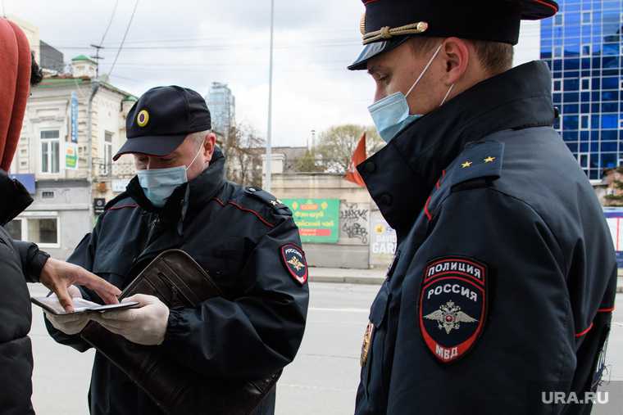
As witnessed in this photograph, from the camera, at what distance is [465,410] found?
32.3 inches

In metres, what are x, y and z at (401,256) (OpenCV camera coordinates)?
(0.19, 0.10, 1.09)

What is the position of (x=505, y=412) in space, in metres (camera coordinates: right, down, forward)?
(0.31, 0.32, 0.81)

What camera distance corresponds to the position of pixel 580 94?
180ft

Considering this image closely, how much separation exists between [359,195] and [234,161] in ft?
26.9

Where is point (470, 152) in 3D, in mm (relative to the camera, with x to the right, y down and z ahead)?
(311, -108, 1005)

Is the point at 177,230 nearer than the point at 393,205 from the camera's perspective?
No

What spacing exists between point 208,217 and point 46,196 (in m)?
20.2

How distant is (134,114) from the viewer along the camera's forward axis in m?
2.19

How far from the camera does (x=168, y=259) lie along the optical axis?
1800 mm

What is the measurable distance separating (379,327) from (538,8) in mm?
870

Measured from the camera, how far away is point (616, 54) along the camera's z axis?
53.1m

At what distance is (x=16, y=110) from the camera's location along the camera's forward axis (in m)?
1.41

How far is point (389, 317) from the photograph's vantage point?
1052mm

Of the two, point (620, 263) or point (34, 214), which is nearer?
point (620, 263)

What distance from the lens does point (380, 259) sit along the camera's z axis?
1538 centimetres

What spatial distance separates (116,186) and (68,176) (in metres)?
2.02

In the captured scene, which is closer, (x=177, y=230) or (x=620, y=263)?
(x=177, y=230)

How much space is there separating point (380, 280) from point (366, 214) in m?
2.63

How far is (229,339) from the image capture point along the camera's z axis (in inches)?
70.5

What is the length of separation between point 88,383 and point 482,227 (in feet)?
16.2

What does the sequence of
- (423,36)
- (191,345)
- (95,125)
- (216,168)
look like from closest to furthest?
1. (423,36)
2. (191,345)
3. (216,168)
4. (95,125)

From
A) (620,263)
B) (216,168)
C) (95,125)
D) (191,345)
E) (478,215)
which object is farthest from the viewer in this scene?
(95,125)
